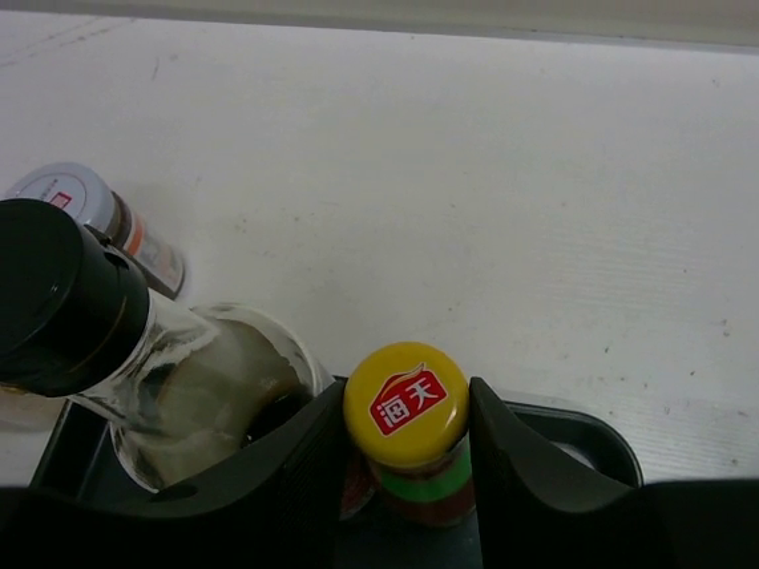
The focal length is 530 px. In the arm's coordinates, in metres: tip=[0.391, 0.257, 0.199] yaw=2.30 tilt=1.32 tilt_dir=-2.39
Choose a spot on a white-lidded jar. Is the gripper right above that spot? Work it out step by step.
White-lidded jar: pixel (71, 186)
Where the gripper would land: (408, 391)
Offset right in the image ≈ -0.202 m
Offset up in the image ≈ 0.149 m
Image right, in the arm's axes = (cos(yaw), sin(yaw)) = (cos(2.30), sin(2.30)) = (-0.666, 0.746)
Image up, in the arm's axes = (-sin(yaw), cos(yaw)) = (-0.746, -0.666)
Move = offset right * image right + offset up * image up = -0.202 * (-0.666, 0.746) + 0.149 * (-0.746, -0.666) = (0.023, -0.250) m
Target = tip + move = (0.391, 0.257) + (0.023, -0.250) = (0.414, 0.007) m
Length of the move = sqrt(0.023^2 + (-0.250)^2) = 0.251 m
Lined up (within 0.02 m)? 0.251 >= 0.02, so no
